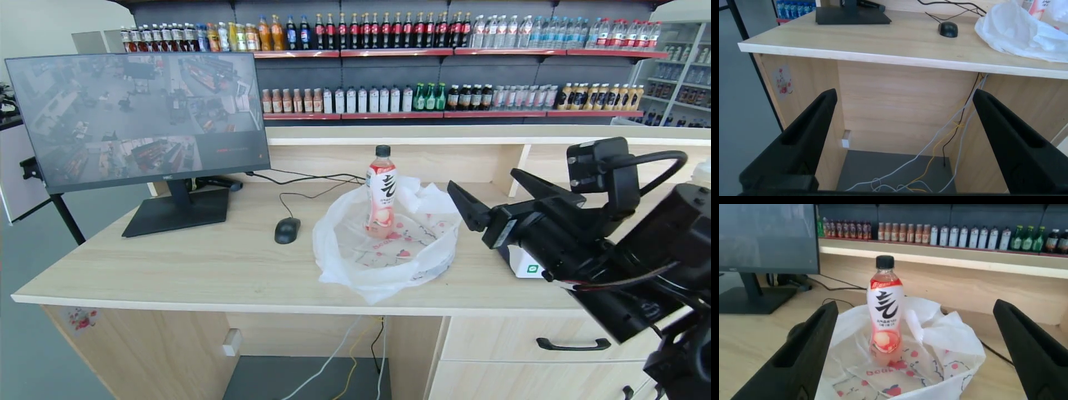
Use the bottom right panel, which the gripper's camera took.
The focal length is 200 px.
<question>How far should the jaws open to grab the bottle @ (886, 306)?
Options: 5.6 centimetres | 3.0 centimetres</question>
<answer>5.6 centimetres</answer>
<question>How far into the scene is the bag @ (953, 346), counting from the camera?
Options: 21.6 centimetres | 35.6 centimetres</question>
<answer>35.6 centimetres</answer>
